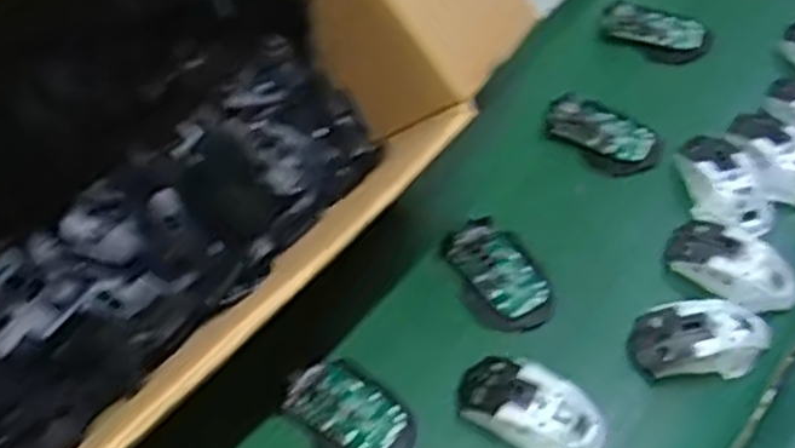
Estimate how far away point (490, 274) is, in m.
0.762
